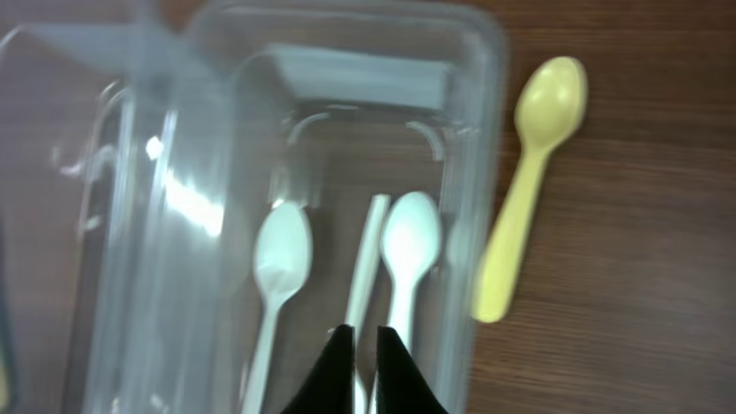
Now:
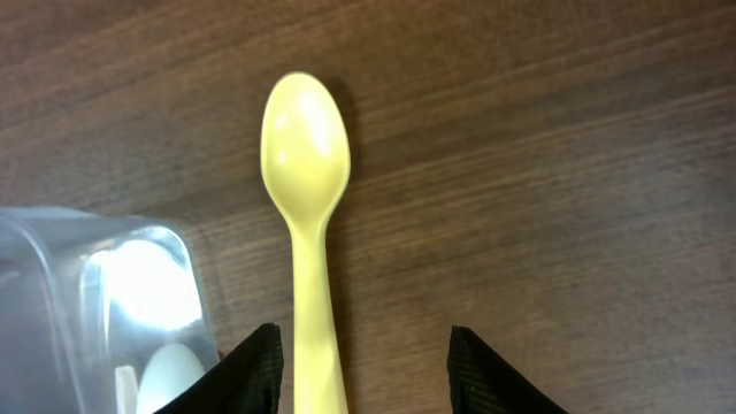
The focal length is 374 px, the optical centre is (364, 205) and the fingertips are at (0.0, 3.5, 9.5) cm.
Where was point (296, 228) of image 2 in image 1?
[531, 147]
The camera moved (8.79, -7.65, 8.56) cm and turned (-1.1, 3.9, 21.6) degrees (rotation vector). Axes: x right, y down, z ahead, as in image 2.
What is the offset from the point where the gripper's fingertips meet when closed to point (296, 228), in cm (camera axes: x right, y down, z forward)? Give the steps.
Match in image 1: (531, 147)
Lens distortion: small
Without the rotation = (531, 147) rotated by (1.1, -3.9, -21.6) degrees = (469, 90)
Parallax in x = 469 − 296 = 173 px
Pixels from centre = 469 − 364 = 105 px
Depth = (focal length × move right − pixels from centre × move ahead) ÷ parallax = (374 × 8.79 − 105 × 8.56) ÷ 173 = (3287.46 − 898.8) ÷ 173 = 2388.66 ÷ 173 = 13.8 cm
Right of the camera = (x − centre x) × depth ÷ focal length = (296 − 364) × 13.8 ÷ 374 = -2.5 cm
Down from the camera = (y − centre y) × depth ÷ focal length = (228 − 205) × 13.8 ÷ 374 = 0.8 cm
From the fingertips = (right, down, depth) − fingertips = (-2.5, 0.8, 13.8) − (0.0, 3.5, 9.5) = (-2.5, -2.7, 4.3) cm
If I closed now, would that point be between the fingertips? no
